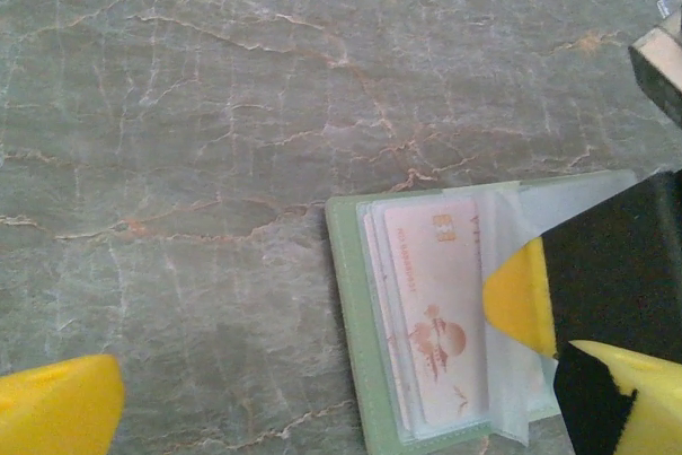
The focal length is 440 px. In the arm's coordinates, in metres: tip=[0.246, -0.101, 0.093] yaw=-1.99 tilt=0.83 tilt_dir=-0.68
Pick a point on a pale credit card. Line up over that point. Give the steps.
Pale credit card: pixel (434, 239)
Going straight down, the gripper lands at: (282, 363)
Gap right in the image ≈ 0.062 m
Gap up in the image ≈ 0.050 m
Image right, in the arm's axes = (cos(yaw), sin(yaw)) = (cos(-1.99), sin(-1.99)) = (-0.407, -0.913)
Image up, in the arm's axes = (-sin(yaw), cos(yaw)) = (0.913, -0.407)
Move = gap right * image right + gap up * image up = 0.062 * (-0.407, -0.913) + 0.050 * (0.913, -0.407) = (0.020, -0.077) m
Target = tip + move = (0.246, -0.101) + (0.020, -0.077) = (0.266, -0.178) m
Distance to move = sqrt(0.020^2 + (-0.077)^2) = 0.080 m
Already lined up (within 0.02 m)? 0.080 >= 0.02, so no
